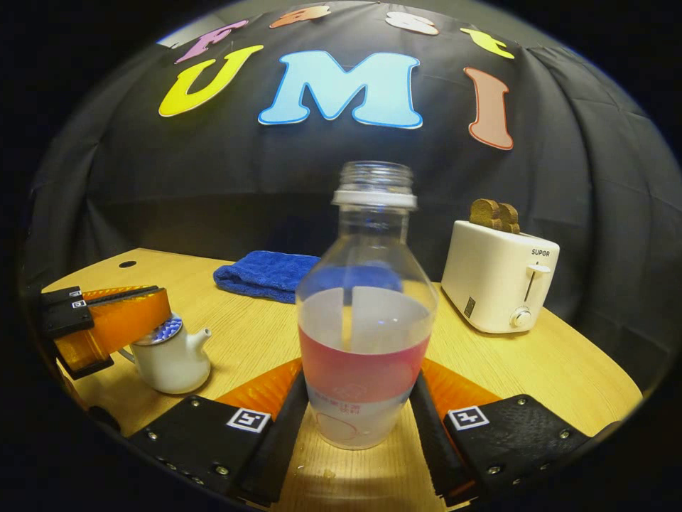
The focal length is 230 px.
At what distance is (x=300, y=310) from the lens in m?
0.07

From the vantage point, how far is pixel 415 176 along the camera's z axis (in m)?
0.43

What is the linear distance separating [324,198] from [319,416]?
426mm

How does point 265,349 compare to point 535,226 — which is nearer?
point 265,349

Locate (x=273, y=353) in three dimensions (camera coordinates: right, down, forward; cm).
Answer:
(-7.3, 11.7, 21.1)

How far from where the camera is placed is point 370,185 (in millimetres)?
65

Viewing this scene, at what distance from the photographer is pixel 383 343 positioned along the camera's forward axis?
6.4 cm

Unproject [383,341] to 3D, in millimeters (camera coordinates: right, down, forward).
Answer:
(13, 30, 64)

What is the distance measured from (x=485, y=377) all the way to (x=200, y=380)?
11.02 inches

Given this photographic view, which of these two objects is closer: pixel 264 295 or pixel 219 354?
pixel 219 354

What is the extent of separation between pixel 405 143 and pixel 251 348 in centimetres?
48.8

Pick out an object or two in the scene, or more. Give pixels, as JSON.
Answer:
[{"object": "water bottle", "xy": [363, 312]}, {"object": "desk", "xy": [539, 370]}]

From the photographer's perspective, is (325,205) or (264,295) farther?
(325,205)

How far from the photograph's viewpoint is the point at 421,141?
1.318 feet

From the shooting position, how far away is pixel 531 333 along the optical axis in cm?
23.6

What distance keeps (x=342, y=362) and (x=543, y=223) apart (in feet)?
2.18

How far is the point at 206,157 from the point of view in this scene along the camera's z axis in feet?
1.41

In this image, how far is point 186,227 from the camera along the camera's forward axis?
49.1cm
